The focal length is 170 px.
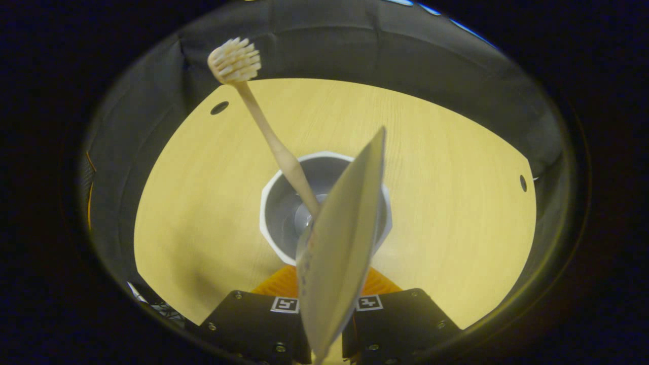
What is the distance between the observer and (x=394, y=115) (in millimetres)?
256

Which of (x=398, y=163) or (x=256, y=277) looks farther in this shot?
(x=398, y=163)

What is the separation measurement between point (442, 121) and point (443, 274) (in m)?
0.325

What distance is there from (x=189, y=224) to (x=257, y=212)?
14.1cm

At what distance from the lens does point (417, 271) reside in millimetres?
162

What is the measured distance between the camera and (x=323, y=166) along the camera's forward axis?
0.368ft

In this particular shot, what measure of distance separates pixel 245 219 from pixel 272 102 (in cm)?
26.0

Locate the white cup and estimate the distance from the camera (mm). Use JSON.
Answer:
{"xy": [284, 203], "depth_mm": 125}

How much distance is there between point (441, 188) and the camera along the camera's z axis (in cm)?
20.2

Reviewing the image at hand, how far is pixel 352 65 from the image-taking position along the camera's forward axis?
322mm

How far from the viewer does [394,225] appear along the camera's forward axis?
7.41 inches

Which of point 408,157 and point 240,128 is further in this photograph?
point 240,128

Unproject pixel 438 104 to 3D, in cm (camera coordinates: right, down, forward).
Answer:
(32.6, -27.1, 32.4)

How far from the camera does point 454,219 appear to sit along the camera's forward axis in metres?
0.182

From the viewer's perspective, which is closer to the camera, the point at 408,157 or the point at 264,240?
the point at 264,240

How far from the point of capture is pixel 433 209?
0.192 metres

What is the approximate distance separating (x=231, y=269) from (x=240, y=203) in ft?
0.359

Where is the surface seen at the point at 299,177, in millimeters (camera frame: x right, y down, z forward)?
(-14, -6, 87)
